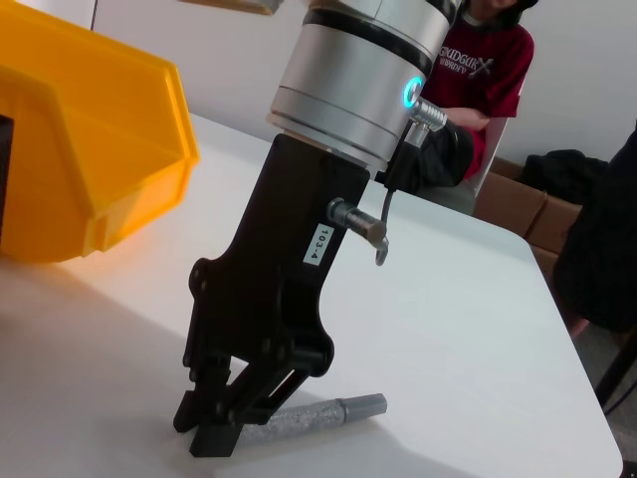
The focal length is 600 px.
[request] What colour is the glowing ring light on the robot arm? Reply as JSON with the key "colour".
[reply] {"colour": "light blue"}
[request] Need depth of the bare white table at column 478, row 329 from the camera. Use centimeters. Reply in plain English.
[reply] Its depth is about 49.7cm.
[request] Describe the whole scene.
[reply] A silver robot arm with a black gripper reaches down to a grey, marker-like object lying on a white table. A yellow plastic bin is on the left. In the background, a person in a dark red T-shirt is partly visible beyond the table, with some brown boxes nearby.
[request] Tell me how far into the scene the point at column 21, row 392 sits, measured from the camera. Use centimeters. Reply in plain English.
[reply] 28.9cm from the camera.
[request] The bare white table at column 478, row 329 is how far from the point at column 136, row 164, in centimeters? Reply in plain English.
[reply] About 29.9cm apart.
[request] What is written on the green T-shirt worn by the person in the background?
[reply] The T-shirt is dark red, not green.
